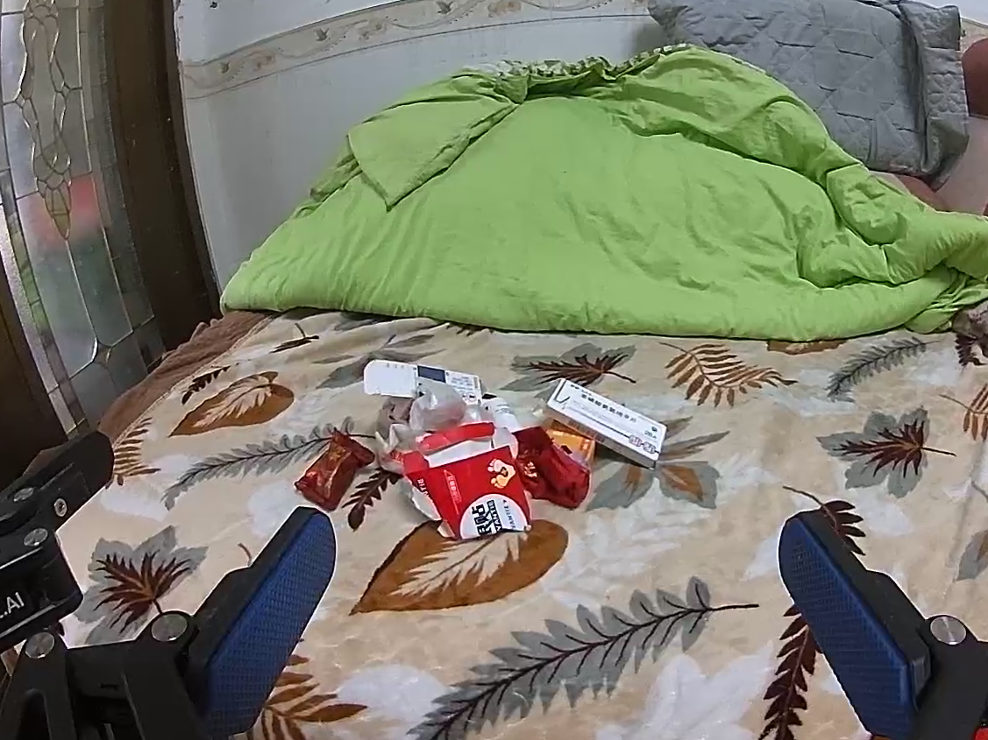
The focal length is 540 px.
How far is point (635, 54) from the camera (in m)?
0.965
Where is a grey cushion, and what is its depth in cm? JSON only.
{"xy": [876, 70], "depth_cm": 80.0}
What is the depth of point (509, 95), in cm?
84.6
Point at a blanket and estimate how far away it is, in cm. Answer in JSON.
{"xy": [657, 193], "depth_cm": 79.7}
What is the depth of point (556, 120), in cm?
85.7
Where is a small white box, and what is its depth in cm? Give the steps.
Location: (622, 430)
Opposite edges: (551, 394), (660, 449)
Apparent span = √((660 - 551)² + (449 - 394)²) = 122 px
Actual span ≈ 11.2 cm
Distance from the camera = focal length · actual span / apparent span = 540 · 11.2 / 122 = 49.6 cm
